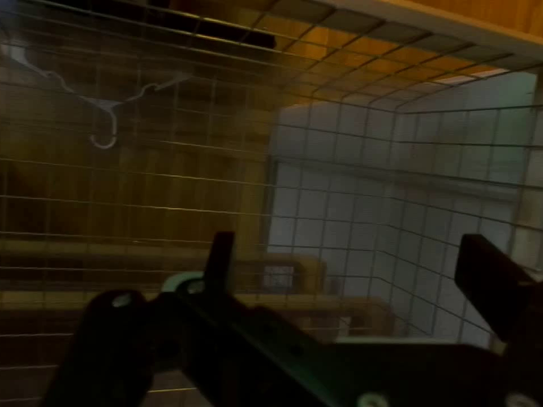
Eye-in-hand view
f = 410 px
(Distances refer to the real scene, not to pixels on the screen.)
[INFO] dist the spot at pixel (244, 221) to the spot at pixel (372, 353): 41.3 inches
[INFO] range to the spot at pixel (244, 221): 44.8 inches
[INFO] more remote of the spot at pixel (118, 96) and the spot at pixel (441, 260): The spot at pixel (118, 96)
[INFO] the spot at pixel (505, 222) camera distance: 14.0 inches
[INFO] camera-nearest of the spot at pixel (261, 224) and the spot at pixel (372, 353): The spot at pixel (372, 353)
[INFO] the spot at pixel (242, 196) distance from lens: 44.7 inches
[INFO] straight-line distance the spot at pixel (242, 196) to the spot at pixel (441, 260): 30.0 inches
